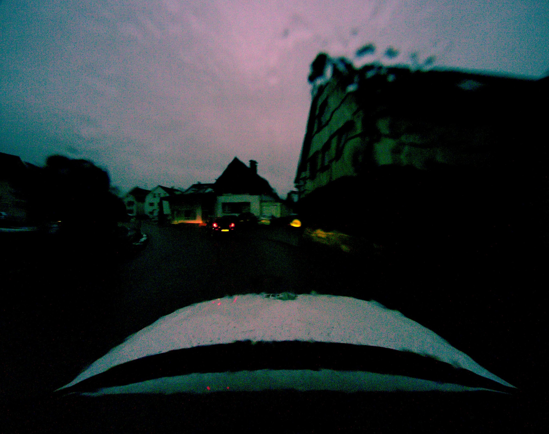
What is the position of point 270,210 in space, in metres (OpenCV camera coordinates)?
(-1.10, -0.71, 28.89)

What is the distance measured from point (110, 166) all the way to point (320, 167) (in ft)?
31.7

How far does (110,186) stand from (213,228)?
6941 millimetres

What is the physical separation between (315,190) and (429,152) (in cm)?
569

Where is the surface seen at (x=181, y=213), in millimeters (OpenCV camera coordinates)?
(-15984, -370, 34052)

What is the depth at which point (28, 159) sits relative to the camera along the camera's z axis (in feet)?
24.2

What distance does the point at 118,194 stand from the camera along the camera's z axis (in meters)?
9.36

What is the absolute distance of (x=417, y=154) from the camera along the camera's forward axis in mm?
6677

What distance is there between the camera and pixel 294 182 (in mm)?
27634

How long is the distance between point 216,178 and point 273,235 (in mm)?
18480

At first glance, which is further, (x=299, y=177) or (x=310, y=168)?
(x=299, y=177)

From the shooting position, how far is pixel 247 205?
29.6 m

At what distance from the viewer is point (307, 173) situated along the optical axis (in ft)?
42.7

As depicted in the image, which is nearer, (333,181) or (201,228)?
(333,181)

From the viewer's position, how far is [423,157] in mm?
6687

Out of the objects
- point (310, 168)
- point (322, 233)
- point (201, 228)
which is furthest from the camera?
point (201, 228)

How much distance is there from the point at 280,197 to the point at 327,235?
1948 cm

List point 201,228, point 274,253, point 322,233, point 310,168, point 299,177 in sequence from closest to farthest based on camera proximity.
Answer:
point 274,253 → point 322,233 → point 310,168 → point 299,177 → point 201,228

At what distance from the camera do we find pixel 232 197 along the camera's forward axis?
29.9 meters

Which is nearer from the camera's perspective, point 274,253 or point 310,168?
point 274,253

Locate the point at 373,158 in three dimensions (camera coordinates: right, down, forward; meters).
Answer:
(3.06, -1.81, 6.58)

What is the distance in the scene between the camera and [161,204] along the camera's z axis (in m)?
37.6

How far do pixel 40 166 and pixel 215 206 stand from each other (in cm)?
2263
